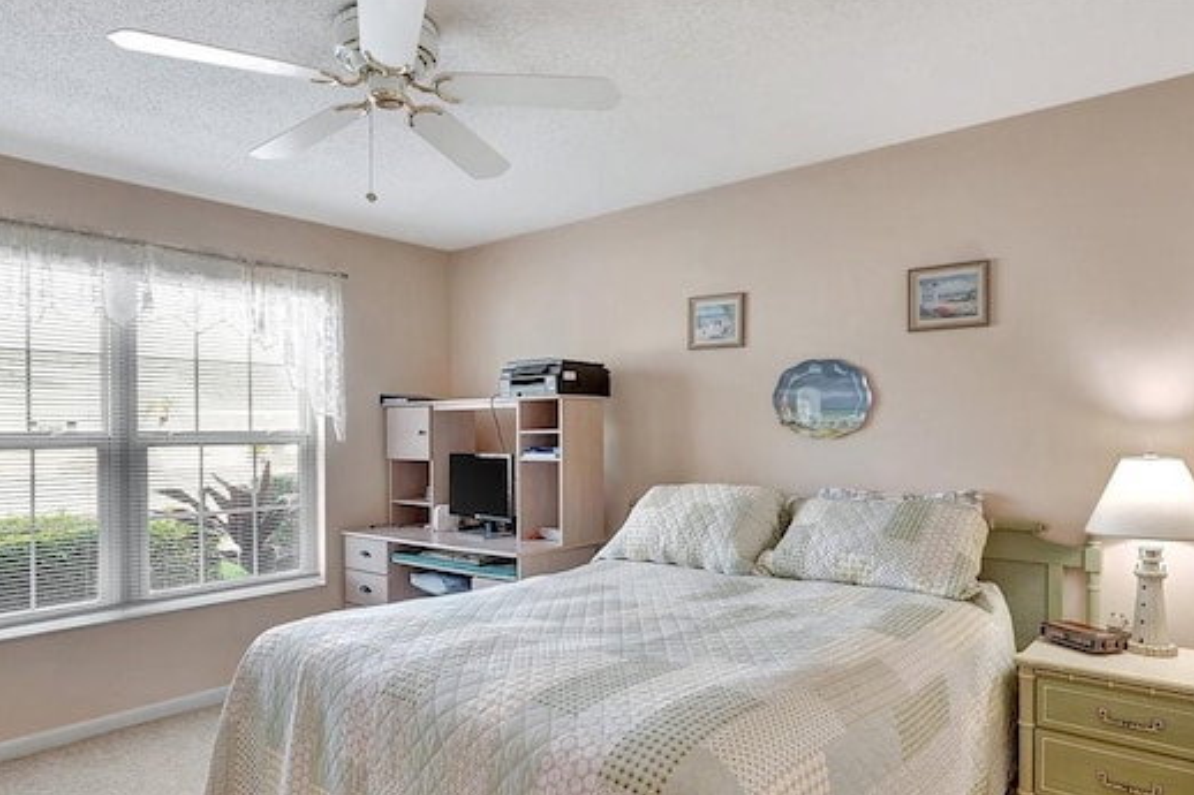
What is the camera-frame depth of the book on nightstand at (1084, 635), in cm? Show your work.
Edges: (1040, 630), (1128, 644)
Physical size parallel to the image plane: about 27.6 cm
Size in pixels = sqrt((1128 - 1040)^2 + (644 - 630)^2) = 89 px
Focal length: about 780 px
Depth = focal length * physical size / size in pixels = 780 * 27.6 / 89 = 241.9 cm
